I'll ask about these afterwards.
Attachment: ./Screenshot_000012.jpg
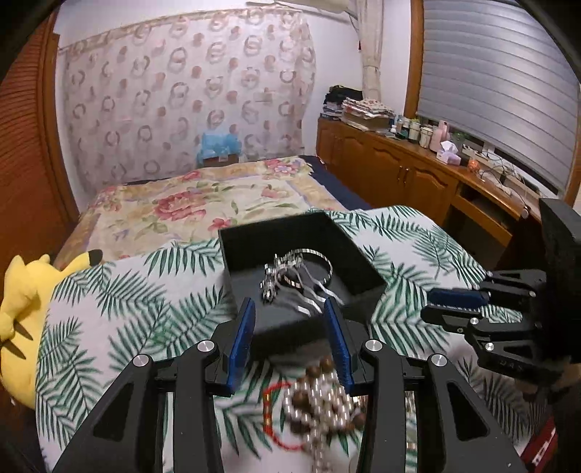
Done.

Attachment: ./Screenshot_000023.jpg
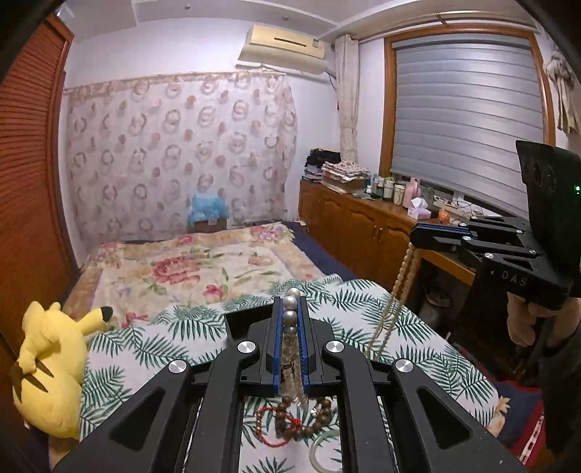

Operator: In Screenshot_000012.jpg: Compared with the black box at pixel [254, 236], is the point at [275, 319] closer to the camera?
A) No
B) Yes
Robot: B
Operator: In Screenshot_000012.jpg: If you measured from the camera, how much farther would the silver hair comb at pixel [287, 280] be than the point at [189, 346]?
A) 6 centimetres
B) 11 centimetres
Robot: A
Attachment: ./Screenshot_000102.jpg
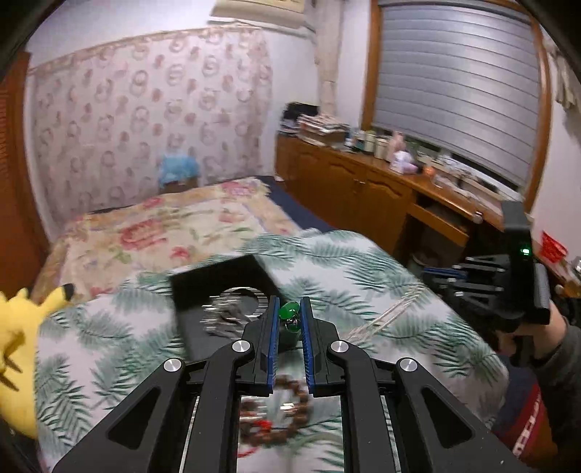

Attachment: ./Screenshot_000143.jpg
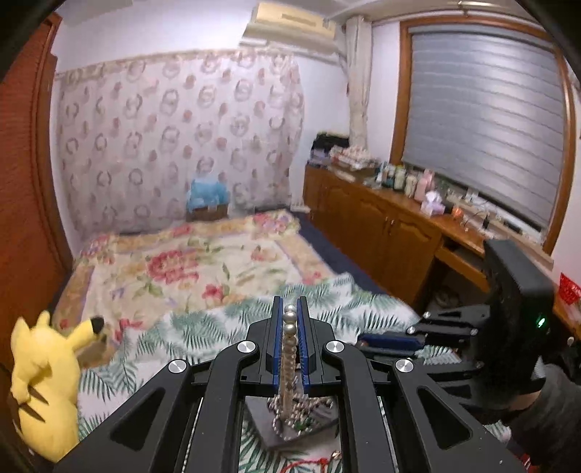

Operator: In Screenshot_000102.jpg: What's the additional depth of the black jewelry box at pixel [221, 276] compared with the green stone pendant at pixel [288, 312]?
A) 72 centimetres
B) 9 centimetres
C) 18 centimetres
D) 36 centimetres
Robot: C
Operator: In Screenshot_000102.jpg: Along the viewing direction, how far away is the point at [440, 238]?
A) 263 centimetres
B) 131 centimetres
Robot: B
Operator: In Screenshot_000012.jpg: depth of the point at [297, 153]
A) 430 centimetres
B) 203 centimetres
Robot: B
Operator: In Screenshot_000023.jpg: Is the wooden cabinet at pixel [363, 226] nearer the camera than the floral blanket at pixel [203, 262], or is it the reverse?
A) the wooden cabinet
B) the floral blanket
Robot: B
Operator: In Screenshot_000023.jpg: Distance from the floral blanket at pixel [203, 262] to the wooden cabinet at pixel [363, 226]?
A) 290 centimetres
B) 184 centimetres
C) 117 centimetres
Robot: C
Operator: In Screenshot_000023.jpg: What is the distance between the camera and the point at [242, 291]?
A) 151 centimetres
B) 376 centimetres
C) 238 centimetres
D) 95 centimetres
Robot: D
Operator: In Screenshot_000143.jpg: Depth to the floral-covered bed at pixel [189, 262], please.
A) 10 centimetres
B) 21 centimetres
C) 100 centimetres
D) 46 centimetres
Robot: C
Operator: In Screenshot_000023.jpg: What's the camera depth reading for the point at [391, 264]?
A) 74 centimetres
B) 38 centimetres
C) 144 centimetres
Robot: C
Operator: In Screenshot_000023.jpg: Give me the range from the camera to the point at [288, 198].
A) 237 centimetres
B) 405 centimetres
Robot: A
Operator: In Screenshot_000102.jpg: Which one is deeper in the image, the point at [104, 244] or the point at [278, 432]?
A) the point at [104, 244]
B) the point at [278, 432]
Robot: A
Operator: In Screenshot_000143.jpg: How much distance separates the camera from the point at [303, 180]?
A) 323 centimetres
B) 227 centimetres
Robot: B
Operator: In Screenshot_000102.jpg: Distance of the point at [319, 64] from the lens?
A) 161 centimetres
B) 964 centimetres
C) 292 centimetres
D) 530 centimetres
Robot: A
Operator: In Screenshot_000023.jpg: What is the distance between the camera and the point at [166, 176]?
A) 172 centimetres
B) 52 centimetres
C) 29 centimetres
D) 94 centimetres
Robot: A
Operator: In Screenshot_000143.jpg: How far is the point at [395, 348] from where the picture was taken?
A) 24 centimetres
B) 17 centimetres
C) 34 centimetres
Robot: B
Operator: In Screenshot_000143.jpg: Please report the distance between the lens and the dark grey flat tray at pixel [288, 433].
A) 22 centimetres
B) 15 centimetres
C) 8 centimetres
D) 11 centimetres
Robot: A
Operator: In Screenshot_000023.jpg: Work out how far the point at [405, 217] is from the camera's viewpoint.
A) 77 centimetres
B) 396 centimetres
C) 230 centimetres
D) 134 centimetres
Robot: D
